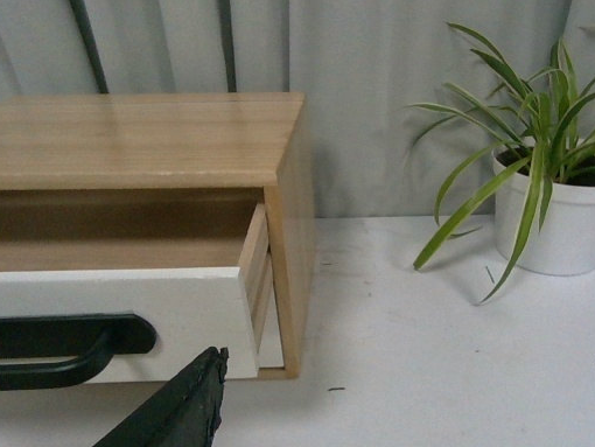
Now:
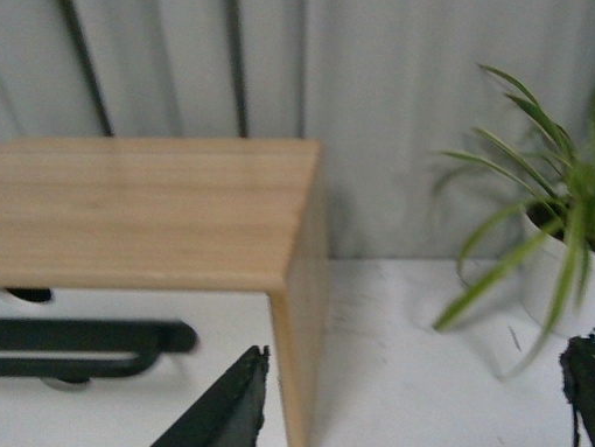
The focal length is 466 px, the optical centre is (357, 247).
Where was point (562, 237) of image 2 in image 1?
[527, 172]
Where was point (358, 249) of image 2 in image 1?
[343, 207]
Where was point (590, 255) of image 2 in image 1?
[552, 185]
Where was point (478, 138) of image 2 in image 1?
[450, 92]
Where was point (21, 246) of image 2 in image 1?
[38, 161]
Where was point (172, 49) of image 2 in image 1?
[165, 10]
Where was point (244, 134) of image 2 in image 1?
[234, 91]
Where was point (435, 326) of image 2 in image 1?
[416, 266]
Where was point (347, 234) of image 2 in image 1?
[331, 192]
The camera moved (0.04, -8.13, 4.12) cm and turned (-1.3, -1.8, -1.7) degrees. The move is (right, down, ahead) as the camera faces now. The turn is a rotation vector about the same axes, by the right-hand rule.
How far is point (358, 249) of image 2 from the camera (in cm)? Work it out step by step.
In image 1: (343, 207)
Lens distortion: small
Corrected for the turn = (343, 207) rotated by (1.3, 1.8, 1.7) degrees = (359, 196)
Parallax in y = 196 - 249 = -53 px
Pixels from centre = 196 - 247 = -51 px
Depth = (focal length × move down - pixels from centre × move ahead) / parallax = (466 × (-8.13) - (-51) × 4.12) / (-53) = (-3788.58 - (-210.12)) / (-53) = -3578.46 / (-53) = 67.5 cm
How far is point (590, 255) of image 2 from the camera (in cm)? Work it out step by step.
In image 1: (552, 185)
Lens distortion: small
Corrected for the turn = (552, 185) rotated by (1.3, 1.8, 1.7) degrees = (572, 179)
Parallax in y = 179 - 255 = -76 px
Pixels from centre = 179 - 247 = -68 px
Depth = (focal length × move down - pixels from centre × move ahead) / parallax = (466 × (-8.13) - (-68) × 4.12) / (-76) = (-3788.58 - (-280.16)) / (-76) = -3508.42 / (-76) = 46.2 cm
